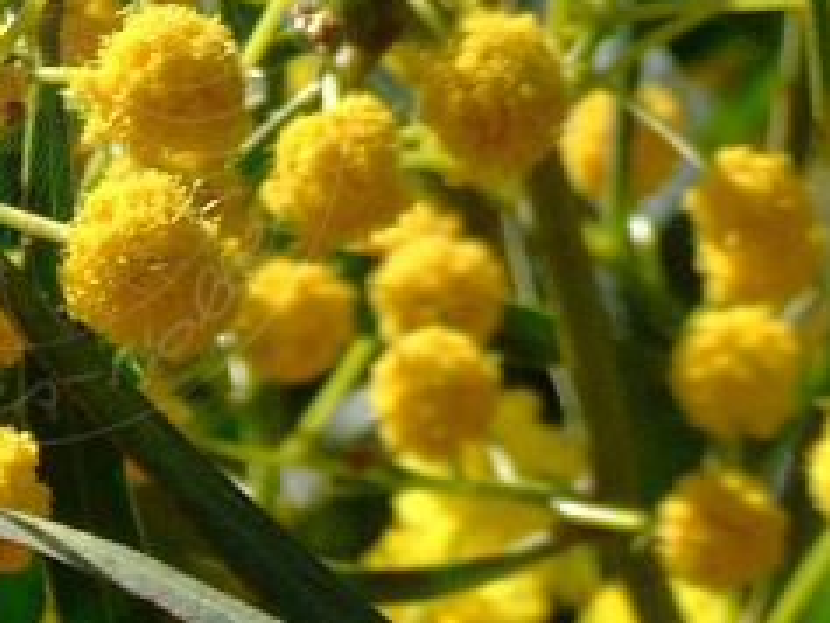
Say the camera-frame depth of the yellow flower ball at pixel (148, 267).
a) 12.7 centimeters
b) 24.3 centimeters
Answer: b
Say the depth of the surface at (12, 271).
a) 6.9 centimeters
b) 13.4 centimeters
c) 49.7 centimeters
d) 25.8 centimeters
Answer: d
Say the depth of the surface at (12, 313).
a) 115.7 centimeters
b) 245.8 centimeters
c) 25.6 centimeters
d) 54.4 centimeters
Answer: c
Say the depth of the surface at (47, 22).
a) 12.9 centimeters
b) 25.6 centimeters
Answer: b
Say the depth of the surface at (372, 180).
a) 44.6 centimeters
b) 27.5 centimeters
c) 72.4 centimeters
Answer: b
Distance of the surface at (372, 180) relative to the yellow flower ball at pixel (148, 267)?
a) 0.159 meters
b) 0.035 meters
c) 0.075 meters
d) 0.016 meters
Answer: b
